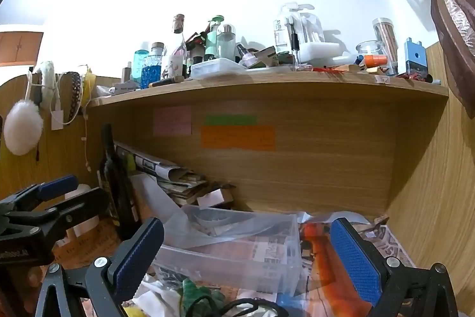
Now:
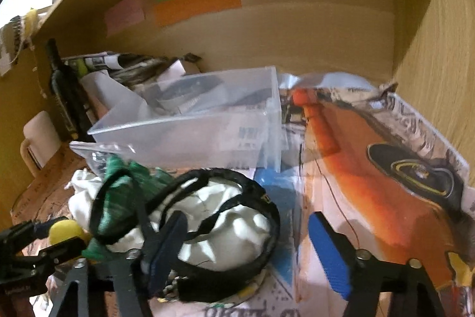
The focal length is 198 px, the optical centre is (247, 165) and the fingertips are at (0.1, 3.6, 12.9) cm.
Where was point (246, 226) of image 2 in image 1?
out of view
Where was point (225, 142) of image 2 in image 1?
[254, 269]
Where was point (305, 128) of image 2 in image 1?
[312, 263]
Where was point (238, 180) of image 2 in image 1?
[274, 307]
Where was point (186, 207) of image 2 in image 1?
out of view
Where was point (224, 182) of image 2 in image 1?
[265, 307]
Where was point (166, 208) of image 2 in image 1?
out of view
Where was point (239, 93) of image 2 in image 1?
[263, 225]
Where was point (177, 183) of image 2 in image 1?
[233, 304]
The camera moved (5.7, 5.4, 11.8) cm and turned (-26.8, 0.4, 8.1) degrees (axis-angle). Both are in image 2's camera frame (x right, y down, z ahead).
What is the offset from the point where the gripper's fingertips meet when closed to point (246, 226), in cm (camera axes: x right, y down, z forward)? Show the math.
In image 1: out of view, so can't triangulate
Depth by eye ≈ 12.6 cm
Right of the camera = (x - centre x) * depth / focal length = (246 - 247) * 12.6 / 198 = -0.1 cm
Down from the camera = (y - centre y) * depth / focal length = (226 - 165) * 12.6 / 198 = 3.9 cm
Offset = (right, down, depth) - fingertips = (-0.1, 3.9, 12.6) - (0.1, 3.6, 12.9) = (-0.2, 0.3, -0.3) cm
Between the fingers? yes
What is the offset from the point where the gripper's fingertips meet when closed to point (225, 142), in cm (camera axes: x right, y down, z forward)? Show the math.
In image 1: (254, 269)
Lens distortion: too large to triangulate
Depth by eye ≈ 20.4 cm
Right of the camera = (x - centre x) * depth / focal length = (225 - 247) * 20.4 / 198 = -2.3 cm
Down from the camera = (y - centre y) * depth / focal length = (142 - 165) * 20.4 / 198 = -2.4 cm
Offset = (right, down, depth) - fingertips = (-2.3, -2.4, 20.4) - (0.1, 3.6, 12.9) = (-2.4, -6.0, 7.5) cm
Between the fingers? no
